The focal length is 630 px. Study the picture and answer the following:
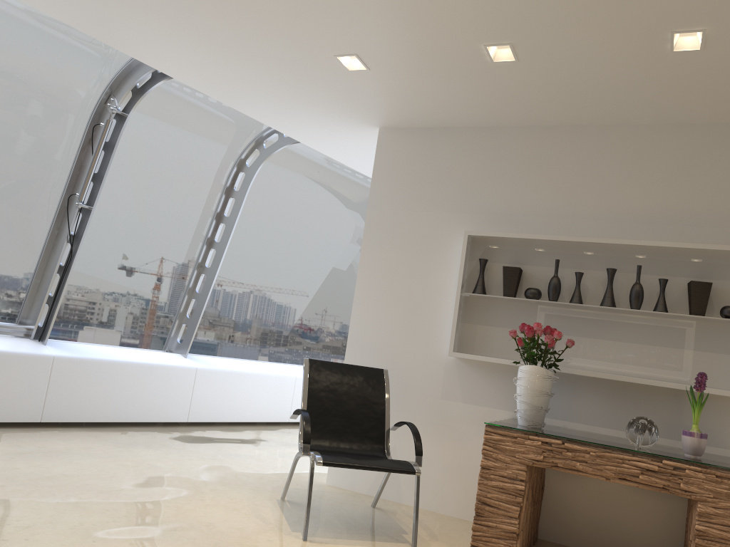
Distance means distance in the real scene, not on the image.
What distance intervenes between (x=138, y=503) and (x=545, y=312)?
2826mm

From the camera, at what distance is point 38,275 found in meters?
5.67

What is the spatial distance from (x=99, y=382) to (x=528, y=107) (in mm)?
4426

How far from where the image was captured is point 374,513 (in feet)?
13.9

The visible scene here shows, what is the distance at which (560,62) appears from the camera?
3715mm

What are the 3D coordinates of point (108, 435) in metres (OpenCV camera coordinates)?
(-2.26, 1.43, 5.57)

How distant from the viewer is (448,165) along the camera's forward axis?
4.95m

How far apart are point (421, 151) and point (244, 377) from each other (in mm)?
3563

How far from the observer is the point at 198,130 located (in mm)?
6299

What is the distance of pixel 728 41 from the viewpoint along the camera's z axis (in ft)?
10.7

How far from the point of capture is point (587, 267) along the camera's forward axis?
167 inches

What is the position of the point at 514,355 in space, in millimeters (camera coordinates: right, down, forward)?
(1023, 559, 4330)

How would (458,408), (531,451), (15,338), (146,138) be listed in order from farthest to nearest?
(146,138), (15,338), (458,408), (531,451)

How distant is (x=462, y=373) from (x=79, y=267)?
12.3ft

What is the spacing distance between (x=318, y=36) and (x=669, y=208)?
2564mm

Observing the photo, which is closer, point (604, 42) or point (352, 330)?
point (604, 42)

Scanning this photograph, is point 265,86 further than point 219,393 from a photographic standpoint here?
No

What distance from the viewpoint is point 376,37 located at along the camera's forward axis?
12.3 ft

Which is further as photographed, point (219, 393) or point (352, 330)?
point (219, 393)

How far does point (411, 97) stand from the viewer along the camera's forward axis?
453cm

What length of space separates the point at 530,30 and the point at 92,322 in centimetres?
490

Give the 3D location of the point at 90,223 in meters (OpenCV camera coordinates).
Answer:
(-2.56, -0.46, 5.90)

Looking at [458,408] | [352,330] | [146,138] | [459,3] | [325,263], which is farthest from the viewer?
[325,263]
